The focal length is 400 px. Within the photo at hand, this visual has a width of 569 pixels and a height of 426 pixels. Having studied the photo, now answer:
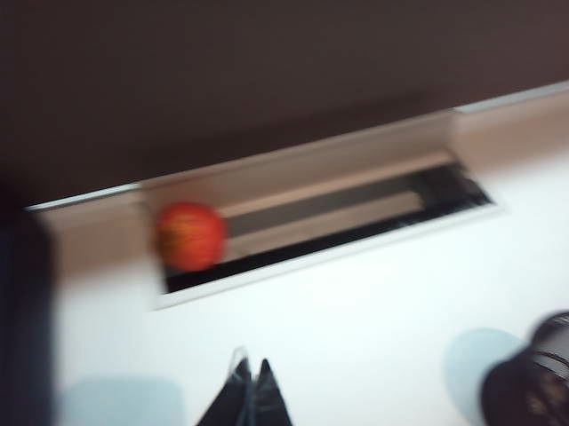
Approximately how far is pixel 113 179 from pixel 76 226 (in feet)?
0.224

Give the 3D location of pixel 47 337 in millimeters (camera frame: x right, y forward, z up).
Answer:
(-214, 355, -108)

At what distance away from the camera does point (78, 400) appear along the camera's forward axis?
33.9 centimetres

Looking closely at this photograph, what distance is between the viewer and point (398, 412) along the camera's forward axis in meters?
0.333

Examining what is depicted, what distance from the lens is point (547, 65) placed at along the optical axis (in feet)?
1.656

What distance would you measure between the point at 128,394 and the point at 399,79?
0.406 meters

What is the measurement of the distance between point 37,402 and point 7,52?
262 mm

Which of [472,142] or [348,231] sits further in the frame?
[472,142]

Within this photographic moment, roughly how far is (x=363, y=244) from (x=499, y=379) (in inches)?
6.67

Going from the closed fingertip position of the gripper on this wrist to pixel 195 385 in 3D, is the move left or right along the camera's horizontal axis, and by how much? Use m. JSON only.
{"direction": "left", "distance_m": 0.073}

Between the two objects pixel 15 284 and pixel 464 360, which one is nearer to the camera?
pixel 15 284

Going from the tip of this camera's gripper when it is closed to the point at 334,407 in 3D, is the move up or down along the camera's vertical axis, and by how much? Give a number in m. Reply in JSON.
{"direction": "down", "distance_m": 0.123}

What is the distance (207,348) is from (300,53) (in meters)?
0.282

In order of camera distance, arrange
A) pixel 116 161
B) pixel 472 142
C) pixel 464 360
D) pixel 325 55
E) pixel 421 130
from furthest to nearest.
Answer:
pixel 472 142 → pixel 421 130 → pixel 116 161 → pixel 325 55 → pixel 464 360

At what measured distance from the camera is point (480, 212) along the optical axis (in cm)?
45.2

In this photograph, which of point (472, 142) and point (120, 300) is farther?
point (472, 142)

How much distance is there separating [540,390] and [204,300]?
302 millimetres

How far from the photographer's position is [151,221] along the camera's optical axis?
41.7 cm

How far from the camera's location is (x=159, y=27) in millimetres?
315

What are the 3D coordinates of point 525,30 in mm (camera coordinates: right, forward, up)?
(256, 442, 201)

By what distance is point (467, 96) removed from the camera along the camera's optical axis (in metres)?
0.502

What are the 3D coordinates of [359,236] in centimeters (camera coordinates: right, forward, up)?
(7.3, 43.4, -2.4)

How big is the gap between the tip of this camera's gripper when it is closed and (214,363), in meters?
0.284

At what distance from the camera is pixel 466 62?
1.488ft

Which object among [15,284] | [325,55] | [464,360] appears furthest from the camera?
[325,55]

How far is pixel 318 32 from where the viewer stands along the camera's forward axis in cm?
36.2

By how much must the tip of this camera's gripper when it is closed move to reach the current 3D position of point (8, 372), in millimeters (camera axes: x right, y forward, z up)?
(-188, 185, -72)
